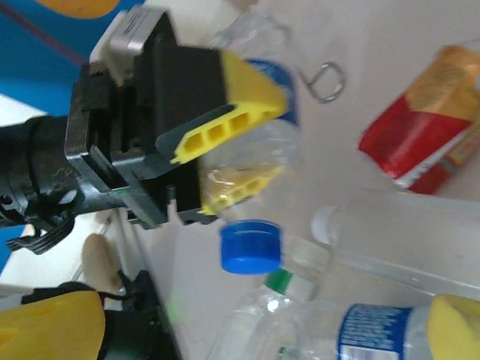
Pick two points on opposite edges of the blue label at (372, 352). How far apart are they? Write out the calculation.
Actual size ≈ 3.7 cm
Endpoints: (338, 352), (403, 353)
Size in the image = √((403 − 338)² + (353 − 352)²) = 65 px
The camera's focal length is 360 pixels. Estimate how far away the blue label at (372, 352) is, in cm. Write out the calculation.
Distance from the camera = focal length × actual size / size in the image = 360 × 3.7 / 65 = 20.5 cm
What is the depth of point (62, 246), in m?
0.68
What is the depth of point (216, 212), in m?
0.20
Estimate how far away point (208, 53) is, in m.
0.17
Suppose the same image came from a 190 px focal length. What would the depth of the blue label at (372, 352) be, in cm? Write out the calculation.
Distance from the camera = focal length × actual size / size in the image = 190 × 3.7 / 65 = 10.8 cm
